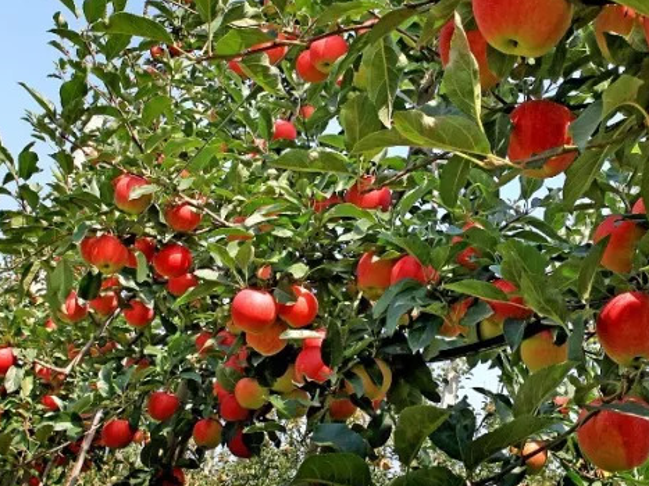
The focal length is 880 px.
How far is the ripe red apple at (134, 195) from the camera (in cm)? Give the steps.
Edges: (131, 173), (131, 213)
True span ~ 10.2 cm
Span in the image = 213 - 173 = 40 px
Distance from the camera = focal length * true span / span in the image = 880 * 10.2 / 40 = 224.4 cm
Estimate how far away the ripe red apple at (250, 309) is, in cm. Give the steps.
Edges: (230, 309), (277, 309)
True span ~ 11.4 cm
Span in the image = 277 - 230 = 47 px
Distance from the camera = focal length * true span / span in the image = 880 * 11.4 / 47 = 213.4 cm
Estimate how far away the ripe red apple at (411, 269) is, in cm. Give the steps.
Edges: (389, 275), (438, 274)
True span ~ 10.1 cm
Span in the image = sqrt((438 - 389)**2 + (275 - 274)**2) = 49 px
Distance from the camera = focal length * true span / span in the image = 880 * 10.1 / 49 = 181.4 cm
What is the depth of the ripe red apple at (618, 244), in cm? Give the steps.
Edges: (624, 215), (606, 269)
True span ~ 7.7 cm
Span in the image = sqrt((624 - 606)**2 + (269 - 215)**2) = 57 px
Distance from the camera = focal length * true span / span in the image = 880 * 7.7 / 57 = 118.9 cm
